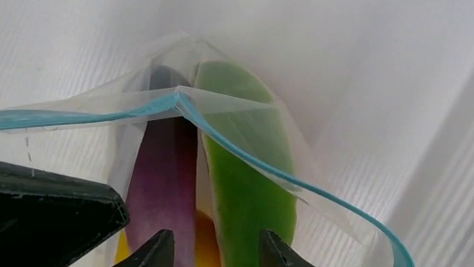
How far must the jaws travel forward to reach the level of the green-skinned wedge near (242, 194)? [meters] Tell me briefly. The axial distance from the jaws to the green-skinned wedge near (242, 194) is 0.036 meters.
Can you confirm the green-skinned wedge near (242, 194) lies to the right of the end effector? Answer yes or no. Yes
